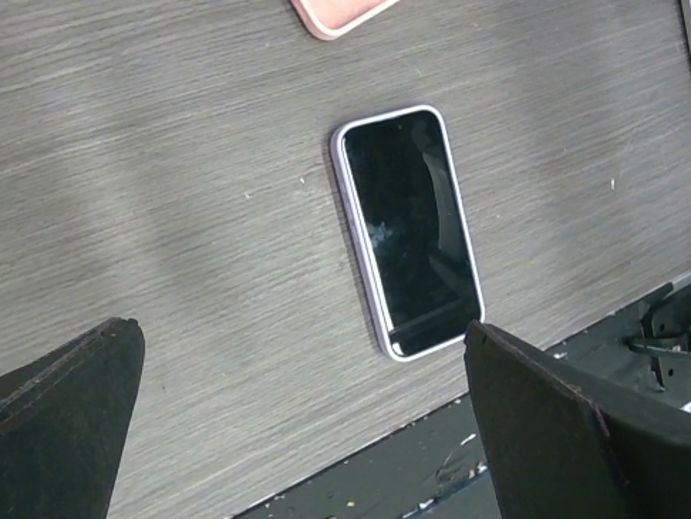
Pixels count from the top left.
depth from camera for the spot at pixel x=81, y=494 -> About 4.2 inches
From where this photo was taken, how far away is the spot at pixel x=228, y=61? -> About 12.0 inches
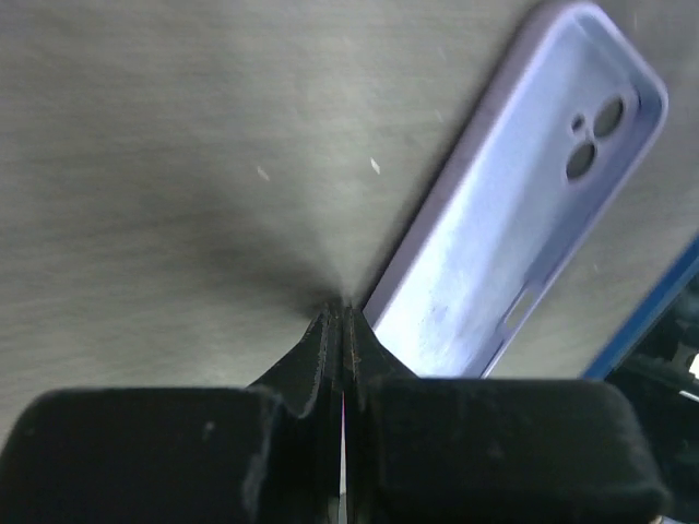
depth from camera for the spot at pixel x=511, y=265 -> About 7.0 inches
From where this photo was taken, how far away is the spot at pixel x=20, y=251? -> About 4.0 inches
